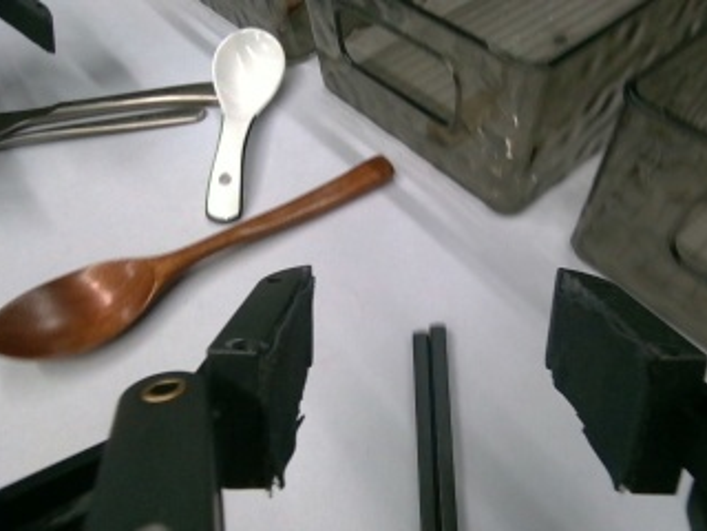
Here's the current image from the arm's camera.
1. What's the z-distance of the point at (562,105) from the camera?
It's roughly 6.8 inches from the lens.
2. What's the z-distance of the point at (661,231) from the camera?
It's roughly 5.9 inches from the lens.
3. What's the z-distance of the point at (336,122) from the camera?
It's roughly 10.5 inches from the lens.
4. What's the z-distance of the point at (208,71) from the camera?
It's roughly 12.4 inches from the lens.
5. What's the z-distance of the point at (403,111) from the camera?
It's roughly 9.0 inches from the lens.
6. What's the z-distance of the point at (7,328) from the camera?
It's roughly 7.8 inches from the lens.
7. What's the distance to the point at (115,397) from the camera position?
Looks like 7.6 inches.
